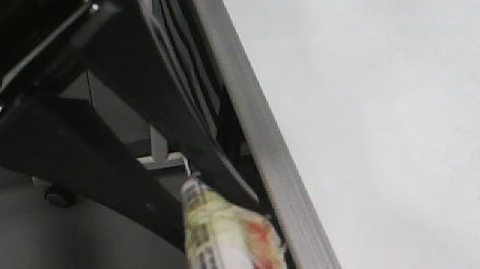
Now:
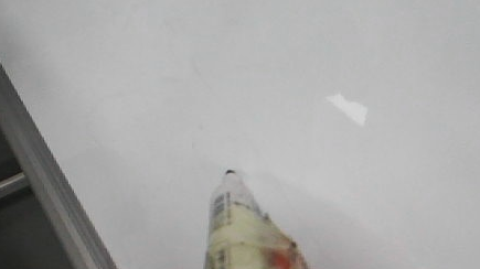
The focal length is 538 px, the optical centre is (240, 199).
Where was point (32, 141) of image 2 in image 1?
[279, 151]
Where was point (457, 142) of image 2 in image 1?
out of view
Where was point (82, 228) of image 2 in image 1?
[320, 246]
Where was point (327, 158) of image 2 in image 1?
out of view
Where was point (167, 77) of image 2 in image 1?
[469, 134]
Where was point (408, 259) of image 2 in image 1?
out of view
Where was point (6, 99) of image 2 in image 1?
[257, 107]
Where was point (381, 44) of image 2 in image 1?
out of view
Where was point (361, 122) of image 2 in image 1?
out of view
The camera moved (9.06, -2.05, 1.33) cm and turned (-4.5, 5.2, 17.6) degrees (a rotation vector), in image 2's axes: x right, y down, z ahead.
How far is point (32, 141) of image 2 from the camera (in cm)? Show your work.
Match in image 1: (279, 151)
Lens distortion: small
Corrected for the turn = (279, 151) rotated by (4.5, -5.2, -17.6) degrees = (208, 107)
Parallax in x = 208 - 32 = 176 px
Pixels from centre = 208 - 240 = -32 px
Depth = (focal length * move right - pixels from centre * move ahead) / parallax = (538 * 9.06 - (-32) * 1.33) / 176 = (4874.28 - (-42.56)) / 176 = 4916.84 / 176 = 27.9 cm
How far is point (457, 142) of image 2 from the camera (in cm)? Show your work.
Match in image 1: out of view, so can't triangulate
Estimated depth ≈ 14.9 cm
